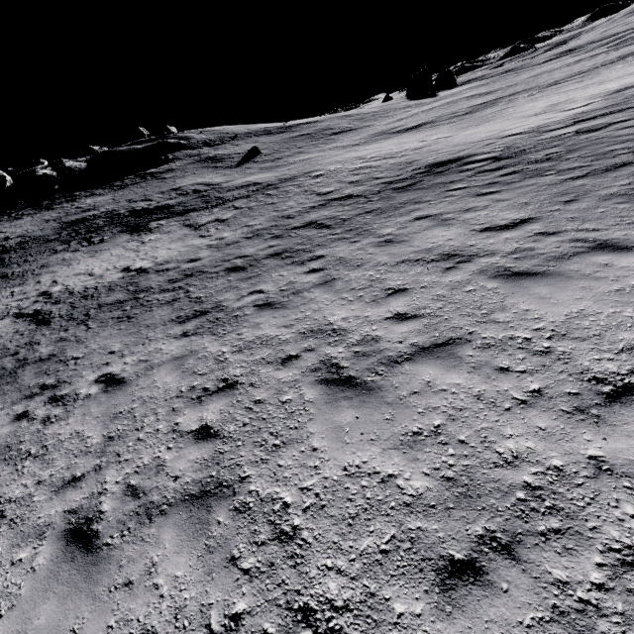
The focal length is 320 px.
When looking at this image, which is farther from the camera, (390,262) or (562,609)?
(390,262)

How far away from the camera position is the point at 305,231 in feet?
44.1

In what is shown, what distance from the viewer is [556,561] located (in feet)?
8.65

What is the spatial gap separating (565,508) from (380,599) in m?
1.87

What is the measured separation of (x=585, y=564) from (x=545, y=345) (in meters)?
2.77

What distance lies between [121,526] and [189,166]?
4804cm

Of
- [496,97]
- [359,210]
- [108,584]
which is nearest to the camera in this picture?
[108,584]

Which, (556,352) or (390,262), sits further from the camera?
(390,262)

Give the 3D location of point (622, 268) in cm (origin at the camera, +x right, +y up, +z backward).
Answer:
(522, 82, -541)

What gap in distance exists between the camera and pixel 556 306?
514cm

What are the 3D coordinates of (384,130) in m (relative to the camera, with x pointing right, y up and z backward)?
(7.99, 21.98, -37.31)

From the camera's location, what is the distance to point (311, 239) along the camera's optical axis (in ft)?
40.4

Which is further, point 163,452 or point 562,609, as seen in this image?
point 163,452

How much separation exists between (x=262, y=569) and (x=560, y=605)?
8.52ft

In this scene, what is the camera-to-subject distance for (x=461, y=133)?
22.6 m

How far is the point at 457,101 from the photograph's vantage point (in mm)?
43469

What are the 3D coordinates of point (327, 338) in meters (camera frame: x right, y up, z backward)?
(0.21, -0.43, -6.40)

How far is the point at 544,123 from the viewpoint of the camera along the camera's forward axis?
666 inches

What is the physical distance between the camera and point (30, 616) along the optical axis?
11.8 ft

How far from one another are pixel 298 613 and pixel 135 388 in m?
5.83

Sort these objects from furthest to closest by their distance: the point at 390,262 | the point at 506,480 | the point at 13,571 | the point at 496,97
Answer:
the point at 496,97 > the point at 390,262 > the point at 13,571 > the point at 506,480

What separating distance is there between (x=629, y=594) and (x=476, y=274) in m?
5.31

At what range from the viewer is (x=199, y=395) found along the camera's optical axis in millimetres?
6109
